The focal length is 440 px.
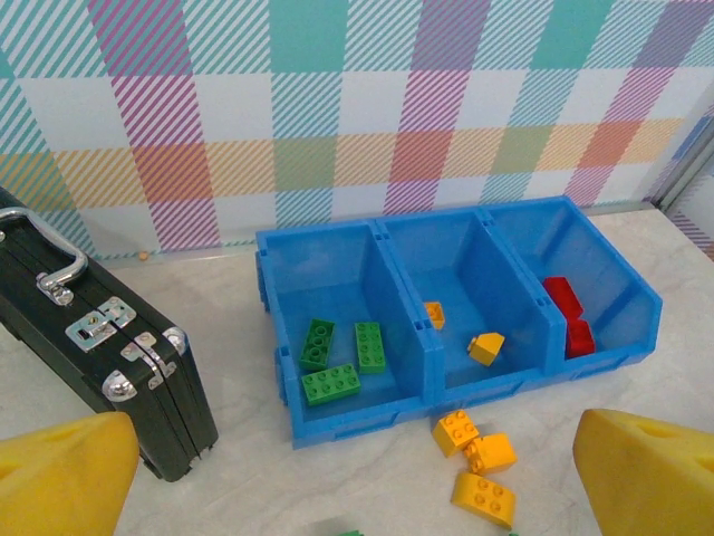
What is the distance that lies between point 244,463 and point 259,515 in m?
0.053

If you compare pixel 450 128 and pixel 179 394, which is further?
pixel 450 128

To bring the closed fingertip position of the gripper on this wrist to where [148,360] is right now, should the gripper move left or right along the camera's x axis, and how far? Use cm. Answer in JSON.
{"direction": "left", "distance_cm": 13.8}

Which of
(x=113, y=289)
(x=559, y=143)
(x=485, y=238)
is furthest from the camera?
(x=559, y=143)

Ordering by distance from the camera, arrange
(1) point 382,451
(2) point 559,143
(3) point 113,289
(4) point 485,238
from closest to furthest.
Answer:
1. (3) point 113,289
2. (1) point 382,451
3. (4) point 485,238
4. (2) point 559,143

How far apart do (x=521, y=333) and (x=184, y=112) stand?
48.6 centimetres

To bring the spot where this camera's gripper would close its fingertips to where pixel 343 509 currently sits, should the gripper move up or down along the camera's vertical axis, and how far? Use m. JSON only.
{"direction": "down", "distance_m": 0.207}

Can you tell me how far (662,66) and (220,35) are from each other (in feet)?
2.092

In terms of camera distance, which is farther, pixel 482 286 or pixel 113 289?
pixel 482 286

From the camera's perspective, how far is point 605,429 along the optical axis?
0.273 feet

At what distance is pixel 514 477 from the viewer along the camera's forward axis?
478 millimetres

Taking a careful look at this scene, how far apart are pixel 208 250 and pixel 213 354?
193 mm

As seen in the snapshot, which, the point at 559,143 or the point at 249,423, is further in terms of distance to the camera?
the point at 559,143

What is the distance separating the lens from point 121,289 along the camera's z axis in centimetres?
33.1

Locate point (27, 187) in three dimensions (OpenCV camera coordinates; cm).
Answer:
(-40.0, -10.2, 53.6)

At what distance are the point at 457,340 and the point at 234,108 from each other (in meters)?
0.411

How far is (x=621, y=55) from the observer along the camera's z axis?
0.619 metres

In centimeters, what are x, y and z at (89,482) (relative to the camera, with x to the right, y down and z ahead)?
(-4.7, 3.8, 7.8)

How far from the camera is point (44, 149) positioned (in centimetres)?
50.9

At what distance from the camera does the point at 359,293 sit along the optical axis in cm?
62.2

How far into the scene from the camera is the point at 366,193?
2.253 feet

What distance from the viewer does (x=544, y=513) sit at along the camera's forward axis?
45.6 centimetres

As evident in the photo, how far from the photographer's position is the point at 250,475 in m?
0.452

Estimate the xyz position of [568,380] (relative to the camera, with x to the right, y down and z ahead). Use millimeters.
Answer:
(271, 138, 543)

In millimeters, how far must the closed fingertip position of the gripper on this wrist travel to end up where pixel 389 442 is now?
429

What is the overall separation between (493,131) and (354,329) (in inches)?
14.47

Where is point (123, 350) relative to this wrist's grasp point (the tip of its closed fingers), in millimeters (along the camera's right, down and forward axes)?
(-156, 20, 204)
